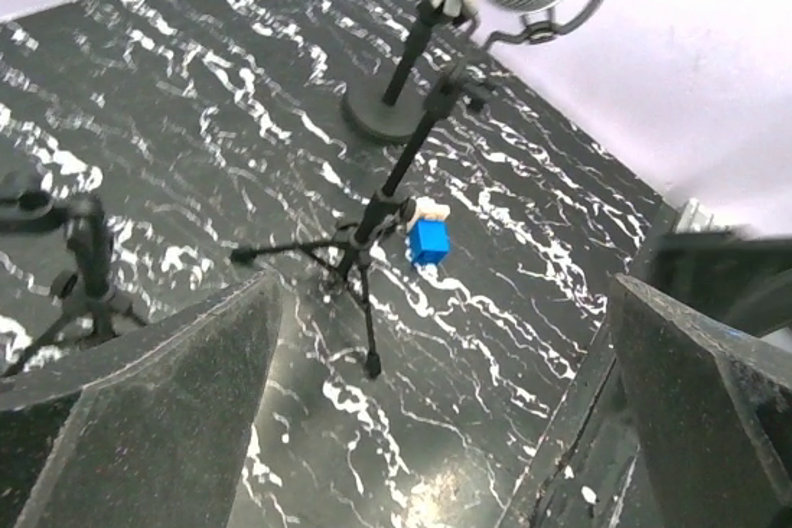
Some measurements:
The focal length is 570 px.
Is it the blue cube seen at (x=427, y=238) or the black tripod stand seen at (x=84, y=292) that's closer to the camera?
The black tripod stand.
